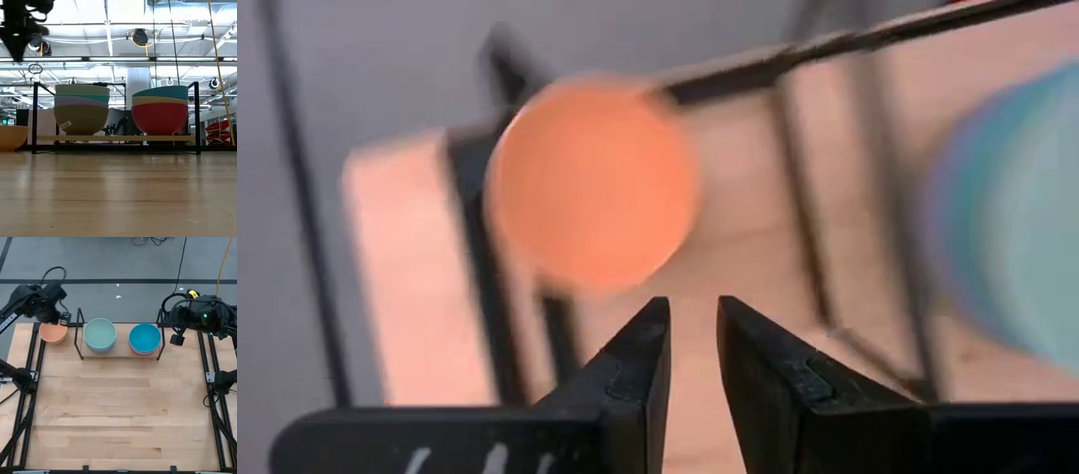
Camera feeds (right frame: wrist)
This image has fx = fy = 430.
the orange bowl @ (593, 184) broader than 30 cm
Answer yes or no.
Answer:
no
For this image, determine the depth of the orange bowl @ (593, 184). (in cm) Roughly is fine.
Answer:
approx. 31 cm
